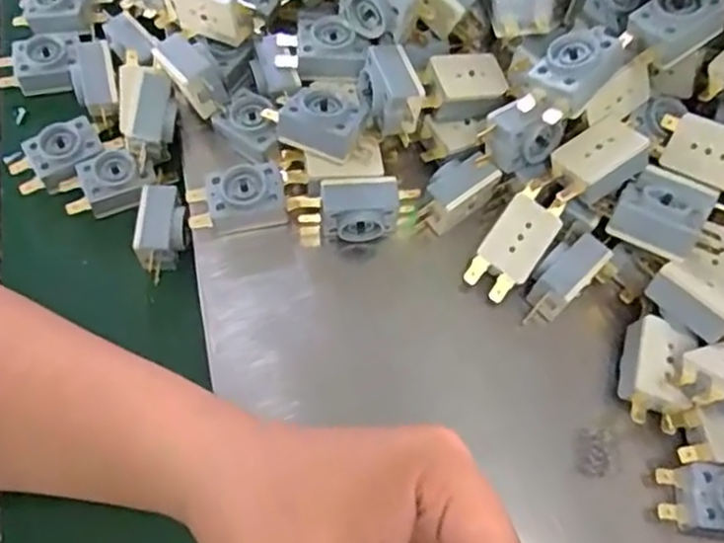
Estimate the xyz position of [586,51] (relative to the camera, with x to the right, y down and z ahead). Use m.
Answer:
(0.101, -0.099, 0.307)

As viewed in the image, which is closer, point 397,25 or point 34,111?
point 397,25

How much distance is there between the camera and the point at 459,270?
1.096 feet

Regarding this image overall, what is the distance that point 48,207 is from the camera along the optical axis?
366 mm

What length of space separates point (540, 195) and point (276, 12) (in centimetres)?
17.3

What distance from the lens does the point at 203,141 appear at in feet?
1.20

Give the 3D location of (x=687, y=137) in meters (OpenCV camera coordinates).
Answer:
(0.154, -0.063, 0.320)

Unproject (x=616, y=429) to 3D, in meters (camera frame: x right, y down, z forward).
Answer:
(0.118, 0.073, 0.315)

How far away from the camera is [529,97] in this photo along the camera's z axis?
320 millimetres

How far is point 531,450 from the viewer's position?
0.31 metres

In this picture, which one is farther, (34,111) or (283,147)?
(34,111)

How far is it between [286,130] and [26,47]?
17.3 cm

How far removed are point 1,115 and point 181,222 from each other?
14.4cm

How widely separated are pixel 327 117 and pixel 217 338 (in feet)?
0.38

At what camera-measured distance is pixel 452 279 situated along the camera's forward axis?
33.3cm

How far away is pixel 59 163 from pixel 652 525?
1.115ft

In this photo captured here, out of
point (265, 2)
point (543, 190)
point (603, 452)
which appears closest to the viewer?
point (603, 452)

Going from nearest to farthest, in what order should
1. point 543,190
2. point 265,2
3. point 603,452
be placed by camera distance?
1. point 603,452
2. point 543,190
3. point 265,2

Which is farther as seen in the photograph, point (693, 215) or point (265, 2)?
point (265, 2)

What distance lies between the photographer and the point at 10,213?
367mm

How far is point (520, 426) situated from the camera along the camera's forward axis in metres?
0.31

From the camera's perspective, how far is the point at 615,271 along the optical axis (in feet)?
1.10

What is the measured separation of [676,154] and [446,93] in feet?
0.37
